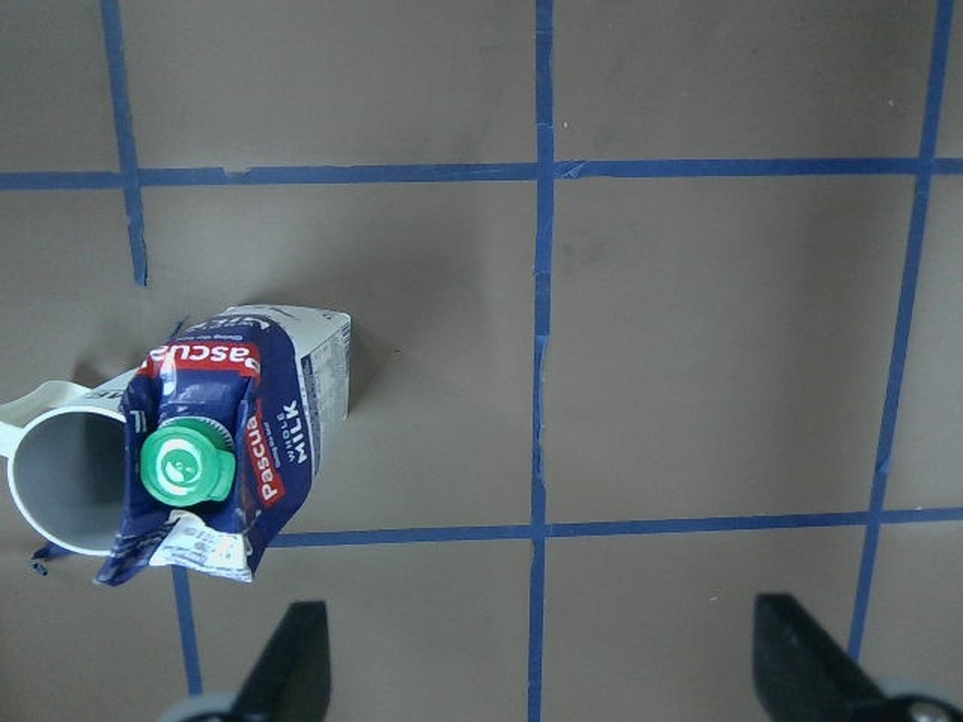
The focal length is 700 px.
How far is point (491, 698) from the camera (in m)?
0.513
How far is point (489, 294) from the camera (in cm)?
43.8
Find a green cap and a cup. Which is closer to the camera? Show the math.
Green cap: at (185, 458), depth ~ 25.5 cm
Cup: at (62, 432), depth ~ 37.9 cm
Comparison: 25.5 < 37.9
Answer: green cap
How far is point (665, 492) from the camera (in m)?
0.479
